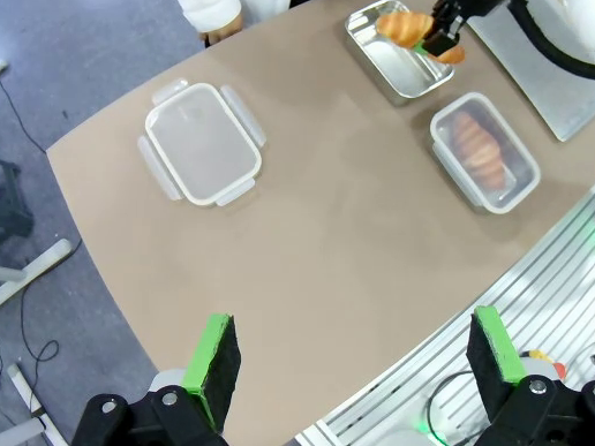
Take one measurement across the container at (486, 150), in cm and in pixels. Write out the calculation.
Actual size ~ 19.5 cm
Opposite edges: (445, 106), (518, 203)
Size in the image = sqrt((518 - 445)**2 + (203 - 106)**2) = 121 px
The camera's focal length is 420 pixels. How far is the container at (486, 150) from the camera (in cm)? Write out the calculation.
Depth = focal length * actual size / size in the image = 420 * 19.5 / 121 = 67.7 cm
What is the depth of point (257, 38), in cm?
67.4
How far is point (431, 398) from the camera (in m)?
0.718
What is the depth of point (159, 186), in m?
0.587
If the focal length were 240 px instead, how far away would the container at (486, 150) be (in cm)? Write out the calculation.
Depth = focal length * actual size / size in the image = 240 * 19.5 / 121 = 38.7 cm
